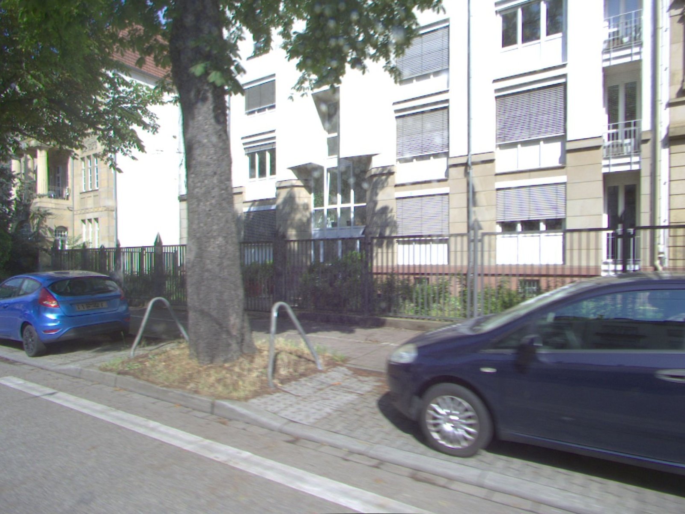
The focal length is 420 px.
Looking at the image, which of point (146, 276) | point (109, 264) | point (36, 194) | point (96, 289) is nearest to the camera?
point (96, 289)

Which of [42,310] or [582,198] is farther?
[582,198]

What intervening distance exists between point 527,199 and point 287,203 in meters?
10.1

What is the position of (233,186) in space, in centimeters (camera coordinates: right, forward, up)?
(-156, 621, 98)

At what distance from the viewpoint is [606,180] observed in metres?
12.5

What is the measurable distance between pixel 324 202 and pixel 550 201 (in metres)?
9.21

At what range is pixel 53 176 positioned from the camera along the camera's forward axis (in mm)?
32833

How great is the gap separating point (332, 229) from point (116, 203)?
17.3m

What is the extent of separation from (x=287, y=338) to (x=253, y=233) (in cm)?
1259

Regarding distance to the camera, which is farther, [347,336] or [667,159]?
[667,159]

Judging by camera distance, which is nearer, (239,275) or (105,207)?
(239,275)

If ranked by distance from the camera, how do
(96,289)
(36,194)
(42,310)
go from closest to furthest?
(42,310) → (96,289) → (36,194)

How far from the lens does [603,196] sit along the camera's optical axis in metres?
11.9

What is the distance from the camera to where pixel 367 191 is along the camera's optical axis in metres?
20.2

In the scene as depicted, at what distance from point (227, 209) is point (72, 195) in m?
30.1

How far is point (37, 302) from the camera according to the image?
7.90m

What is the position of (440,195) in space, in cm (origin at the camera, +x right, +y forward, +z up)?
(352, 1482, 211)

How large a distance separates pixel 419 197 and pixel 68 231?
26233 mm

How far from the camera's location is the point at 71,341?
931 cm

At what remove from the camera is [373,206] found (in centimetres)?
1628

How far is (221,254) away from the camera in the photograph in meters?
5.85

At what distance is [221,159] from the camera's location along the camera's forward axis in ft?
19.5

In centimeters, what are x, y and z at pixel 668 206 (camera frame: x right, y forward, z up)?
(890, 1096, 133)
